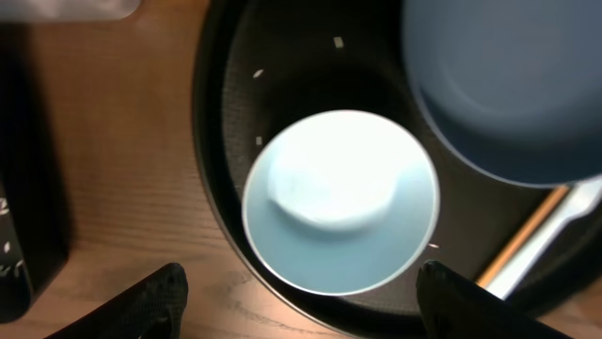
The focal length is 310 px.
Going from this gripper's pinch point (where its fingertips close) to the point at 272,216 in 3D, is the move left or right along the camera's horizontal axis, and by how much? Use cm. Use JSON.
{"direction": "left", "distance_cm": 2.1}

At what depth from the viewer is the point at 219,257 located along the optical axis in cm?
24.3

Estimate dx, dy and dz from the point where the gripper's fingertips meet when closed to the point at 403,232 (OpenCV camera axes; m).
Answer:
(0.070, 0.009, 0.115)

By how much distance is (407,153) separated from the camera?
191 mm

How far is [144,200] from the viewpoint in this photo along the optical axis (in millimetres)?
228

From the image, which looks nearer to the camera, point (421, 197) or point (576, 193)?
point (421, 197)

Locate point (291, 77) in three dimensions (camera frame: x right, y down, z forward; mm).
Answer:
(-8, -64, 210)

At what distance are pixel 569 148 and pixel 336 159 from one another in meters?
0.16

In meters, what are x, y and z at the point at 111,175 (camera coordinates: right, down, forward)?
(-0.140, 0.004, 0.221)

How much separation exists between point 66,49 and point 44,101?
3.9 cm

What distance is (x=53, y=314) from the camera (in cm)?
24.6

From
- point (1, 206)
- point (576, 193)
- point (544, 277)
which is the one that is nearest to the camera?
point (1, 206)

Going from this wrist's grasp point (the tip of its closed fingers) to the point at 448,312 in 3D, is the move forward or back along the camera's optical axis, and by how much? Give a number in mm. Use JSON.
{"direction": "back", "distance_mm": 17}

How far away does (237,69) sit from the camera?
0.674ft

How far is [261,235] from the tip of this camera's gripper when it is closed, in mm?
107

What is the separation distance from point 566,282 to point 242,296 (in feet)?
0.89

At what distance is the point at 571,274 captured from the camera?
25.4cm

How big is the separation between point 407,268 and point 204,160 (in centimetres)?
18.3

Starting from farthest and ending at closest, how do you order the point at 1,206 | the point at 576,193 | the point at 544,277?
1. the point at 544,277
2. the point at 576,193
3. the point at 1,206

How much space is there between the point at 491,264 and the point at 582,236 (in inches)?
3.15

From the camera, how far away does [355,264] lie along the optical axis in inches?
8.55

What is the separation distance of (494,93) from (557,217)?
4.53 inches

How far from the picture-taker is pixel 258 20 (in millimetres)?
199

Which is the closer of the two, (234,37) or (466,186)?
(234,37)

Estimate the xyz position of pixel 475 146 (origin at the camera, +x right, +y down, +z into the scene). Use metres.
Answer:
(0.119, -0.017, 0.210)

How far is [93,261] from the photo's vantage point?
237mm

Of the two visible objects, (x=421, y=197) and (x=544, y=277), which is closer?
(x=421, y=197)
